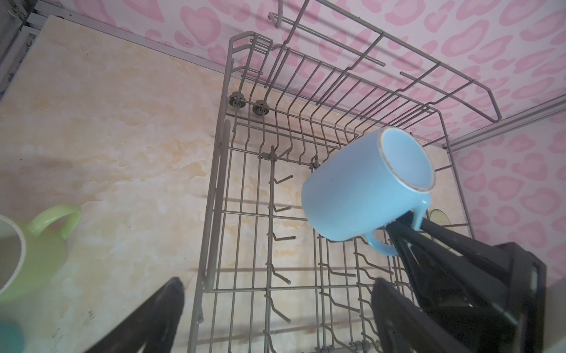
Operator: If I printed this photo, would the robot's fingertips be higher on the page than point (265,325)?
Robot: Yes
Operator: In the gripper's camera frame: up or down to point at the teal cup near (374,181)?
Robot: Up
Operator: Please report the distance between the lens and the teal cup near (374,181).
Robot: 15.1 centimetres
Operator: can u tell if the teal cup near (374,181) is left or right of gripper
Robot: Right
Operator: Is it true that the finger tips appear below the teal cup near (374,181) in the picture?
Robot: Yes
